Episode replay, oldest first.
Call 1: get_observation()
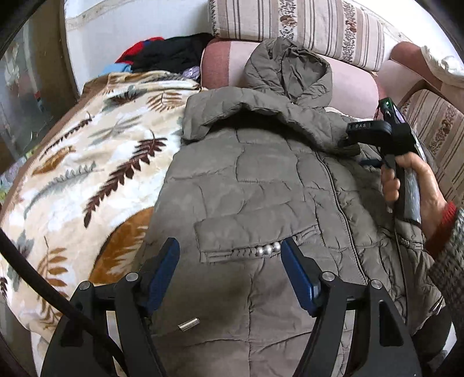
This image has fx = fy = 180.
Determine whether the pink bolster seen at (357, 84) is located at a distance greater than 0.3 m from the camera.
yes

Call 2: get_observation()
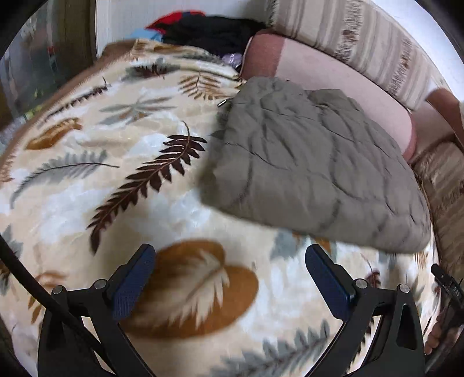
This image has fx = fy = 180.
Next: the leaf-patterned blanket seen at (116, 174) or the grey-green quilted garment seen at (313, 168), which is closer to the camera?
grey-green quilted garment

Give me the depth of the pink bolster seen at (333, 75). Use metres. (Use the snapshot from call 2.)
0.394

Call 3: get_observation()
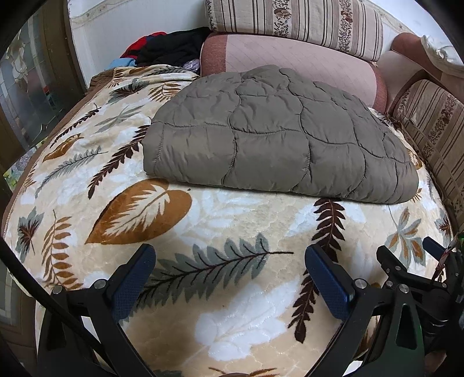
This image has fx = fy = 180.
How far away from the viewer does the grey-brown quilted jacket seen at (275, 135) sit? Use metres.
0.208

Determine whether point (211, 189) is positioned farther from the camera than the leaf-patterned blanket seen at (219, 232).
yes

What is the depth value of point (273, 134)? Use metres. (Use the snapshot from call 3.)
0.209

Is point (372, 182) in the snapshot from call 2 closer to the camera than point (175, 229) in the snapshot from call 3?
yes

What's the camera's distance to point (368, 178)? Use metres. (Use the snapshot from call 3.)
0.209

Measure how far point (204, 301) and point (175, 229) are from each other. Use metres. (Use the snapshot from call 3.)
0.101

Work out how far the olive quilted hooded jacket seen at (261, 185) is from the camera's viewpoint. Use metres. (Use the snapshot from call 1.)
0.230

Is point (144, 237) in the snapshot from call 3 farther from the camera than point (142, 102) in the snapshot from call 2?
no

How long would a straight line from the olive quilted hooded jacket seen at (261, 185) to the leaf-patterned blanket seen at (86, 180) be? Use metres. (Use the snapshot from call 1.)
0.309

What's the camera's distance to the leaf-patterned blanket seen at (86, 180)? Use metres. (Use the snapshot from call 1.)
0.252

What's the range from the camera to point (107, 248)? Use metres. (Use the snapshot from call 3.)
0.195

